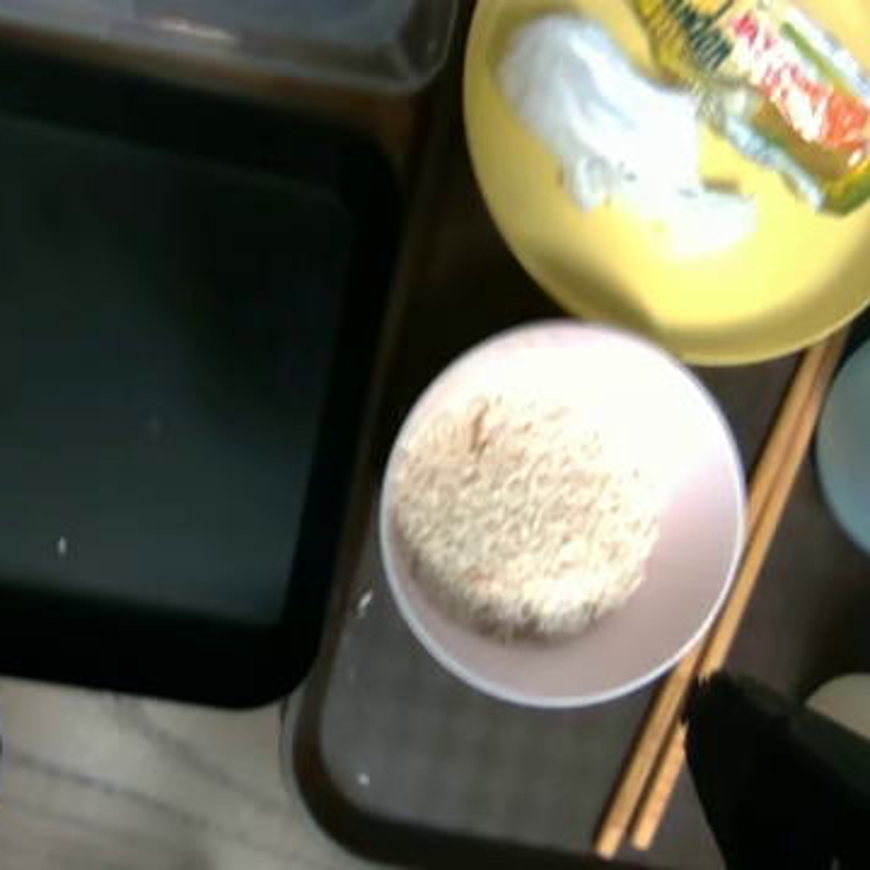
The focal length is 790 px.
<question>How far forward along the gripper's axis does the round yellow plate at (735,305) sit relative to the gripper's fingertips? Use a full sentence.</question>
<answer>Depth-wise, along the approach, the round yellow plate lies in front of the fingers by 21.8 cm.</answer>
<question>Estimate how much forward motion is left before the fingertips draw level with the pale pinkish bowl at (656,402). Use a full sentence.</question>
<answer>The fingertips would draw level with the pale pinkish bowl after a forward move of 16.7 cm.</answer>
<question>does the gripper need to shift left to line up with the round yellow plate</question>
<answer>No.</answer>
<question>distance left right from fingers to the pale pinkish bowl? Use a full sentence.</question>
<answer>To line the gripper up with the pale pinkish bowl, it needs to move 10.6 cm right.</answer>
